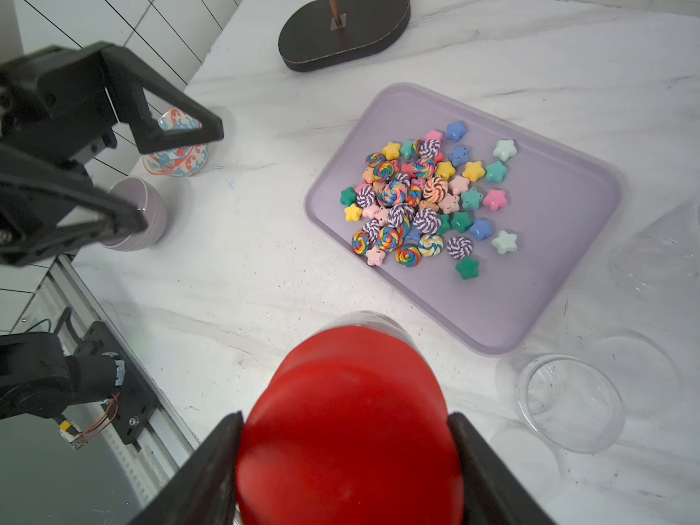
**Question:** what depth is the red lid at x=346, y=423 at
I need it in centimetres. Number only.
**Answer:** 7.9

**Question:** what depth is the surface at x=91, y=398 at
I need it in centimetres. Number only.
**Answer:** 39.2

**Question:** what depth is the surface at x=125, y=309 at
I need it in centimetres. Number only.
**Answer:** 48.4

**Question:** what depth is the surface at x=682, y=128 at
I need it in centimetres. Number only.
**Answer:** 30.4

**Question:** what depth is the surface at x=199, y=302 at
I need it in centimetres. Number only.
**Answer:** 43.9

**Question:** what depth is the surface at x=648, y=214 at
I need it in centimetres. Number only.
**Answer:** 29.4

